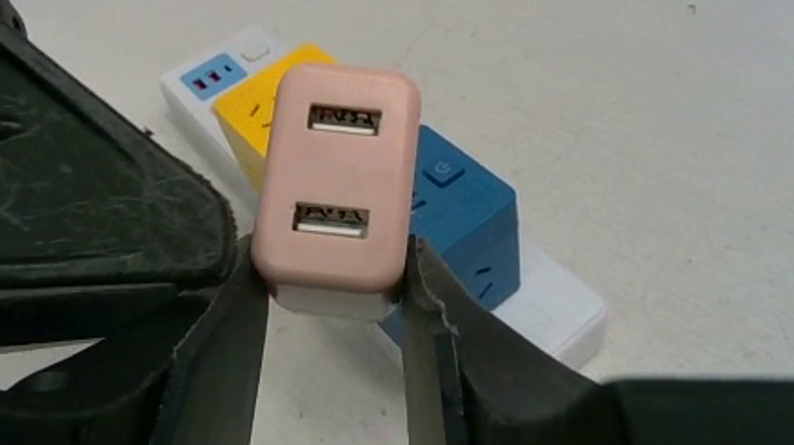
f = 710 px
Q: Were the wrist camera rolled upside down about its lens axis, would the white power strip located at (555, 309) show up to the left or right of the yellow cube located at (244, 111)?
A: left
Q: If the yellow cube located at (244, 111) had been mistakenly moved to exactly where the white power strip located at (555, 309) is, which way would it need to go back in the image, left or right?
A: left
